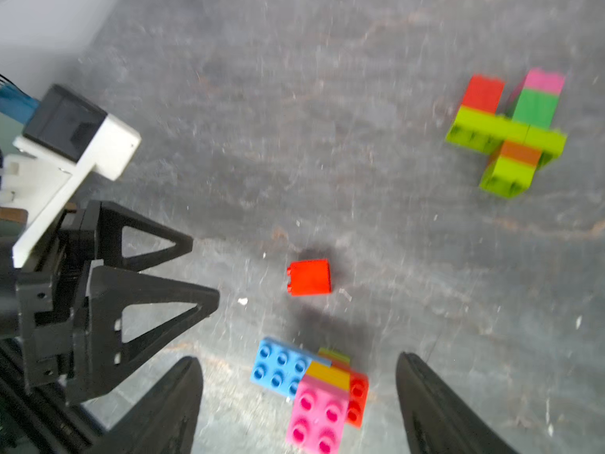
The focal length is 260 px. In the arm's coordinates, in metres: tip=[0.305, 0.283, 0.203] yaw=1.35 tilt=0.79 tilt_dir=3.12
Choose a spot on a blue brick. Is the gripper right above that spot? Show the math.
Blue brick: at (281, 364)
Where the gripper would land: (336, 327)
Offset right in the image ≈ -0.044 m
Offset up in the image ≈ -0.023 m
Image right, in the arm's axes = (cos(yaw), sin(yaw)) = (cos(1.35), sin(1.35)) = (0.219, 0.976)
Image up, in the arm's axes = (-sin(yaw), cos(yaw)) = (-0.976, 0.219)
Move = offset right × image right + offset up × image up = -0.044 × (0.219, 0.976) + (-0.023) × (-0.976, 0.219) = (0.013, -0.048) m
Target = tip + move = (0.305, 0.283) + (0.013, -0.048) = (0.318, 0.235) m
Distance to move = √(0.013² + (-0.048)²) = 0.050 m
Lined up (within 0.02 m)? 0.050 ≥ 0.02, so no
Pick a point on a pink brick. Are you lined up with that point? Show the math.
Pink brick: at (320, 407)
Where the gripper would land: (336, 327)
Offset right in the image ≈ -0.004 m
Offset up in the image ≈ -0.034 m
Image right, in the arm's axes = (cos(yaw), sin(yaw)) = (cos(1.35), sin(1.35)) = (0.219, 0.976)
Image up, in the arm's axes = (-sin(yaw), cos(yaw)) = (-0.976, 0.219)
Move = offset right × image right + offset up × image up = -0.004 × (0.219, 0.976) + (-0.034) × (-0.976, 0.219) = (0.032, -0.011) m
Target = tip + move = (0.305, 0.283) + (0.032, -0.011) = (0.337, 0.272) m
Distance to move = √(0.032² + (-0.011)²) = 0.034 m
Lined up (within 0.02 m)? 0.034 ≥ 0.02, so no
